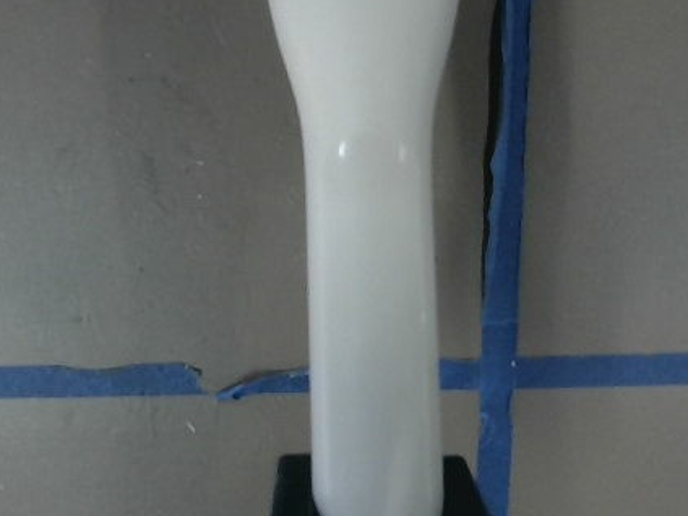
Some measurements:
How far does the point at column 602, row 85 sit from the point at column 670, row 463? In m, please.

0.11 m.

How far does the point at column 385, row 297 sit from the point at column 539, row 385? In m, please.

0.10 m.

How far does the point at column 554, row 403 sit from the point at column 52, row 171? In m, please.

0.15 m.

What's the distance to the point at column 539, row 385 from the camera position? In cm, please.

21 cm.

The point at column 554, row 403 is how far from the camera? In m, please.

0.22 m.

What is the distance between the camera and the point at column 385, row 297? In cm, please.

13 cm.

